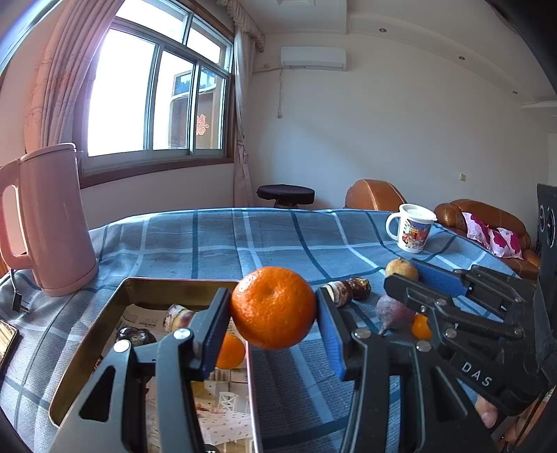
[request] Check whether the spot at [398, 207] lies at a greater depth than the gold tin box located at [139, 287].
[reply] yes
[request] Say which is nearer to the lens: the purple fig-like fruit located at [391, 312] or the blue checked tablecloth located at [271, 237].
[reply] Looks like the purple fig-like fruit.
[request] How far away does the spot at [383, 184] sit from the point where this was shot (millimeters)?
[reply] About 1407 mm.
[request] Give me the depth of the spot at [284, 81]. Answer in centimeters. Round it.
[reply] 210 cm, roughly.
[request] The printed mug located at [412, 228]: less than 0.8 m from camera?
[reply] yes
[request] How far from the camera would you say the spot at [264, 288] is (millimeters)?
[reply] That's 105 mm.
